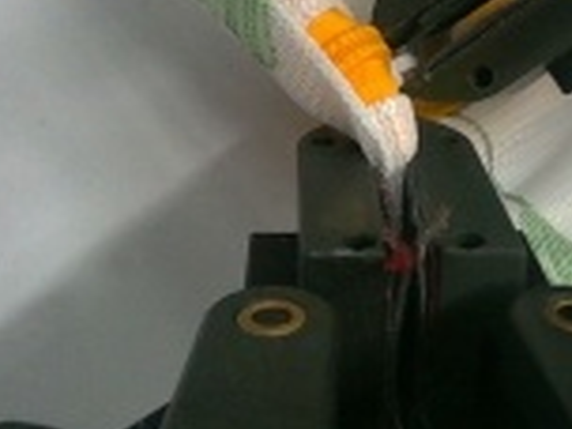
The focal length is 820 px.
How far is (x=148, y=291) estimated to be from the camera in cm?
11.8

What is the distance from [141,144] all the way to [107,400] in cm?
3.8

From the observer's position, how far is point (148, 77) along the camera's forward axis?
0.128 metres

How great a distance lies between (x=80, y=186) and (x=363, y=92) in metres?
0.047

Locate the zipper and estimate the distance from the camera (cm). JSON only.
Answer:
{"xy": [355, 58], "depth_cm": 9.4}

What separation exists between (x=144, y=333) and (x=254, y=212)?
0.023m

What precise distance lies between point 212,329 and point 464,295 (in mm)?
24

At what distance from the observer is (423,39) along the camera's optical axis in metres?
0.135

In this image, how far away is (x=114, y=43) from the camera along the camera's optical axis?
12.8 cm

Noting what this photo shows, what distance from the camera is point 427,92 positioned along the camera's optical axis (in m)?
0.134

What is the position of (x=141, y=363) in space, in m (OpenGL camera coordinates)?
(-0.020, -0.020, -0.115)

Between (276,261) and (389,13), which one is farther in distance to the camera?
(389,13)

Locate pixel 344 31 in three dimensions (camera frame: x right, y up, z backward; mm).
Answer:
(7, 21, -94)

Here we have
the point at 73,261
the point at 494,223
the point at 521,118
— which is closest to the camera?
the point at 494,223

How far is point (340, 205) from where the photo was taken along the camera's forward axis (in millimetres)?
86

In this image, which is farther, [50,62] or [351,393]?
[50,62]

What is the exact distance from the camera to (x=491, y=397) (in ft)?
0.258

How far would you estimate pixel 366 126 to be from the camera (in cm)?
9.5
